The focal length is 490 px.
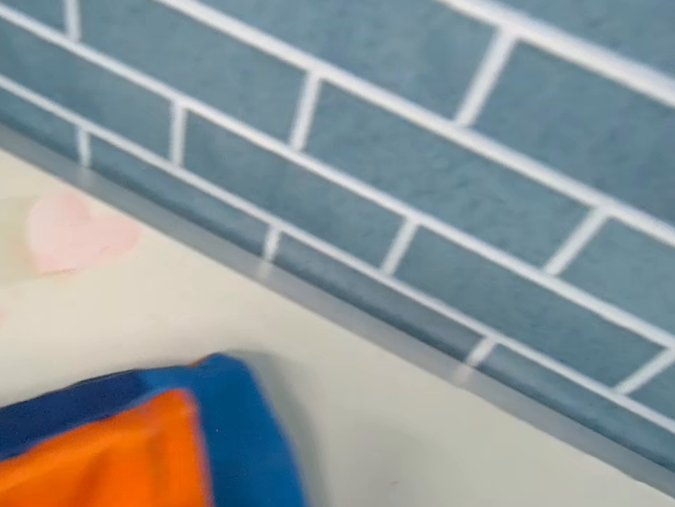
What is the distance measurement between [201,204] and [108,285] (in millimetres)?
79

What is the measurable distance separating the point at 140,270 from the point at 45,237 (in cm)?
4.6

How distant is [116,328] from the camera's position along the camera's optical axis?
0.193 meters

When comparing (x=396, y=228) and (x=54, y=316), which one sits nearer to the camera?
(x=54, y=316)

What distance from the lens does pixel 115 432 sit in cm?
14.9

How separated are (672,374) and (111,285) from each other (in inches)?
10.03

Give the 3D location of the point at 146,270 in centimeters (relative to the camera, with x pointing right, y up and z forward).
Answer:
(-8.9, -0.8, 21.8)

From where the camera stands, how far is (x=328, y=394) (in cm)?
20.6

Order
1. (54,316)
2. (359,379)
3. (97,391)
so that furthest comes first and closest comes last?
(359,379)
(54,316)
(97,391)

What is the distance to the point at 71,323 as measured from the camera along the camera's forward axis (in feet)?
0.617

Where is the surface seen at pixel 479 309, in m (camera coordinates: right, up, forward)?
(0.069, -0.027, 0.248)

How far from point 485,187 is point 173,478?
0.160m

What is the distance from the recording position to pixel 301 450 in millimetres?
185

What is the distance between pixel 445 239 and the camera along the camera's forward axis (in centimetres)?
23.2

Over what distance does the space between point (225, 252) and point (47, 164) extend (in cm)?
10.9

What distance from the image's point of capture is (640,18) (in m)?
0.165

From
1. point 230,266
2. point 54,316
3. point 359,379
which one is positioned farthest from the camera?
point 230,266

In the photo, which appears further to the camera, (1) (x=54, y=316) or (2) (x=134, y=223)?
(2) (x=134, y=223)

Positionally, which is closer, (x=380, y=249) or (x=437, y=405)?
(x=437, y=405)

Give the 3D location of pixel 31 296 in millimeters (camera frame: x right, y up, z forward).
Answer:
(-127, -17, 190)

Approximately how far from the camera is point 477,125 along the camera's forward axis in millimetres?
199

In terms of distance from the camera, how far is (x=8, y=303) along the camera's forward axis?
185 millimetres

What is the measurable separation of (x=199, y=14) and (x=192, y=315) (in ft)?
0.400
